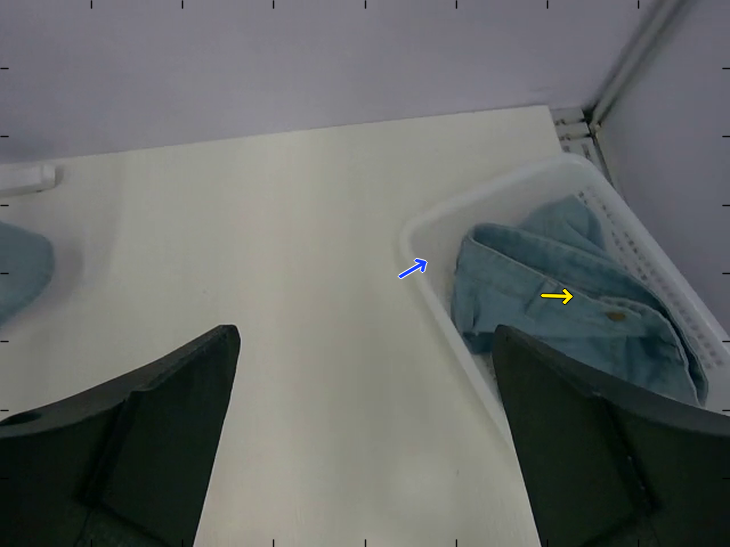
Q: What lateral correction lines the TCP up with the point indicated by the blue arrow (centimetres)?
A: right 7
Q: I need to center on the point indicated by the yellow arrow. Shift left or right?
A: right
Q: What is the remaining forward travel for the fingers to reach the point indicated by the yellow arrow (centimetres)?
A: 20
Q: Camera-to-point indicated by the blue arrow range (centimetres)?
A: 54
